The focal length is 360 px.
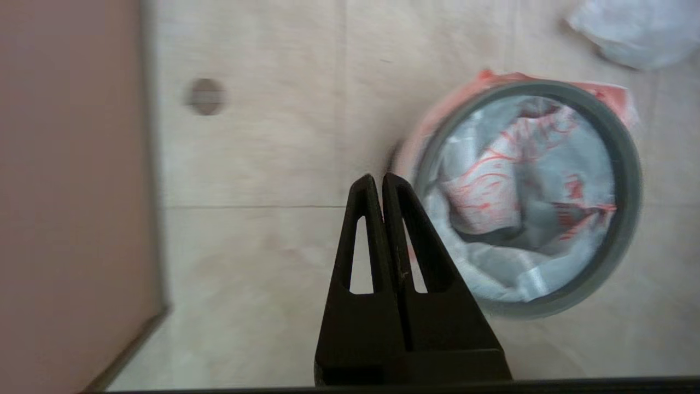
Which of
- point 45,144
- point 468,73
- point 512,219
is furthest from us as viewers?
point 468,73

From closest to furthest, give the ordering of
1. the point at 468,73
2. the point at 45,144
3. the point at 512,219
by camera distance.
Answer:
the point at 45,144, the point at 512,219, the point at 468,73

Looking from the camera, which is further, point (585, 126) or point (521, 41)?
point (521, 41)

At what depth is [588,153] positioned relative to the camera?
15.56 inches

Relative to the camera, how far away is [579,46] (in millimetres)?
655

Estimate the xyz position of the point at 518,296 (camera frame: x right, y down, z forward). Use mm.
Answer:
(191, 106, 399)

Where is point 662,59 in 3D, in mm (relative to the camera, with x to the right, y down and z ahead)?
(562, -253, 633)

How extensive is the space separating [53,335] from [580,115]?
58.3cm

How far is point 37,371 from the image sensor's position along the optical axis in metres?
0.33

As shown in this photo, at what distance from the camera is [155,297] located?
1.940 ft

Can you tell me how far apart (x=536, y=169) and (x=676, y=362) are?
28.67 inches

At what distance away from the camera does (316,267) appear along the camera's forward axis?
65.3 cm

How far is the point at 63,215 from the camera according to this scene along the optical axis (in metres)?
0.37

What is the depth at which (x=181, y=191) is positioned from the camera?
606mm

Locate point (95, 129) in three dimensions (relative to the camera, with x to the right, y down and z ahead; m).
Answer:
(-0.302, -0.086, 0.424)

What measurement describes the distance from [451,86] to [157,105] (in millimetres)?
505

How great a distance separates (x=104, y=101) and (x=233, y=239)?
0.28 meters

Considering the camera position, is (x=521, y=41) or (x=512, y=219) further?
(x=521, y=41)

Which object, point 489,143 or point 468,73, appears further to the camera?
point 468,73

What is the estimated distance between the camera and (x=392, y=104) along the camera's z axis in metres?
0.63

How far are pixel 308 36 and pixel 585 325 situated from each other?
0.79m

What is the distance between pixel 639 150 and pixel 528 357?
1.536ft

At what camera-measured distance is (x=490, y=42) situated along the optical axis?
0.64 m
